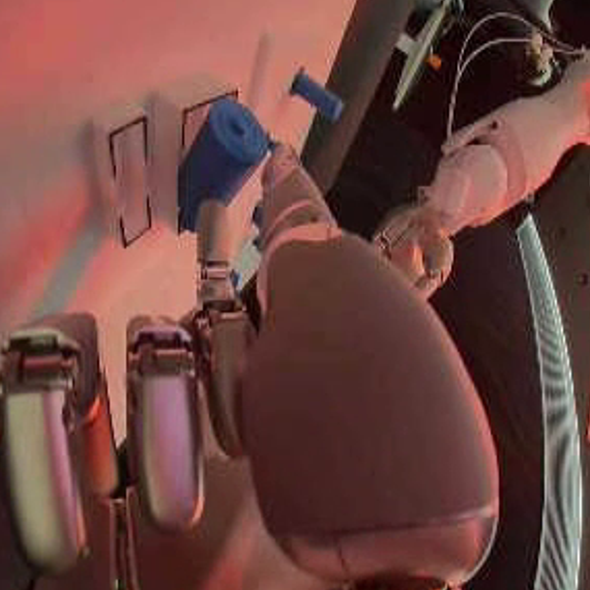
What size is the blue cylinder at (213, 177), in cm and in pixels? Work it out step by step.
Physical size: about 6.4 cm
Opposite edges: (186, 229), (249, 110)
Apparent size = sqrt((249 - 186)^2 + (229 - 110)^2) = 135 px
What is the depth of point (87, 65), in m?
0.076
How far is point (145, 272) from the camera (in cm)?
18.3
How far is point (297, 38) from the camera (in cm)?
17.9
